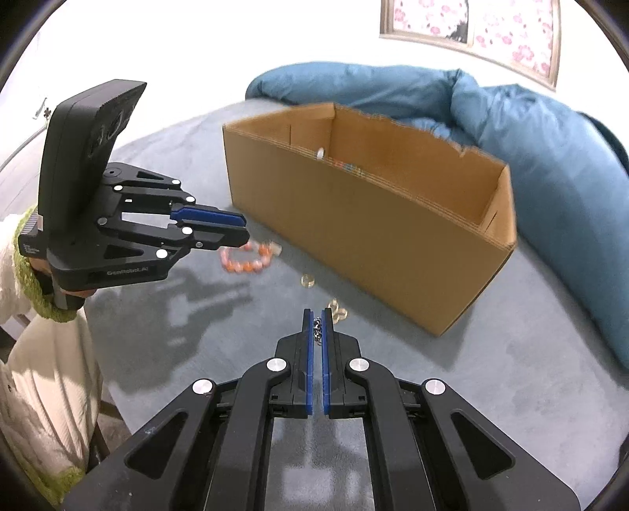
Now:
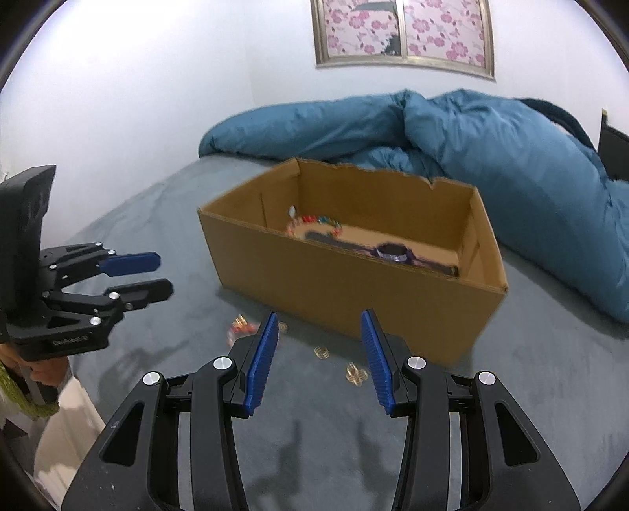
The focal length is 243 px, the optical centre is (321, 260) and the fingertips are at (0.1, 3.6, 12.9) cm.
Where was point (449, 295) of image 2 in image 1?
[456, 242]
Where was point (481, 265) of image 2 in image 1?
[494, 227]
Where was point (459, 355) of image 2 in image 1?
[451, 323]
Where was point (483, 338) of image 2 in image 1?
[480, 317]
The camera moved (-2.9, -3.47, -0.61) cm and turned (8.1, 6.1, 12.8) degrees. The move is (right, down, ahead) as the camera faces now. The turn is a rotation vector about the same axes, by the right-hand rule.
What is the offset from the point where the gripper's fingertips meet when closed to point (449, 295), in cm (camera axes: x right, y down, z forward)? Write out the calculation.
Same point in image 1: (456, 242)
Lens distortion: too large to triangulate
Depth: about 15.1 cm
Right of the camera: about 8.9 cm
Down from the camera: about 2.5 cm
Offset = (right, down, depth) - fingertips = (8.9, 2.5, 15.1) - (0.1, 3.6, 12.9) = (8.8, -1.1, 2.2) cm
Would closing now pinch that exact spot? no
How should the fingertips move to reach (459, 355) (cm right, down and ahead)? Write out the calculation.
Same point in image 1: (451, 323)
Lens distortion: too large to triangulate
Depth: about 18.4 cm
Right of the camera: about 12.7 cm
Down from the camera: about 8.8 cm
Offset = (right, down, depth) - fingertips = (12.7, 8.8, 18.4) - (0.1, 3.6, 12.9) = (12.6, 5.2, 5.5) cm
Would closing now pinch that exact spot? no
